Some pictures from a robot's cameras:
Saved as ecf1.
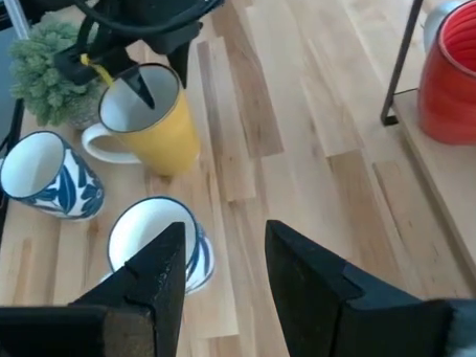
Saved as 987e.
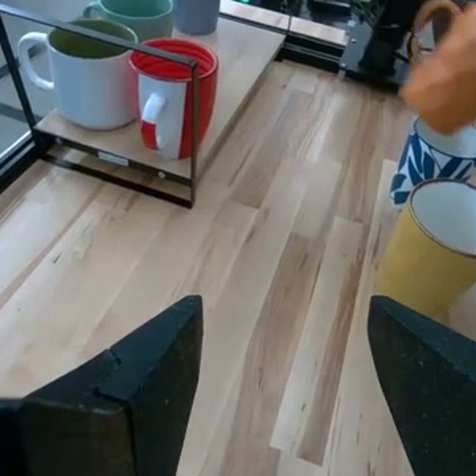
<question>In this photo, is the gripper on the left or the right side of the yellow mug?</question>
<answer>left</answer>
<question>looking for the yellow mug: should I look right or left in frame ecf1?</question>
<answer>left</answer>
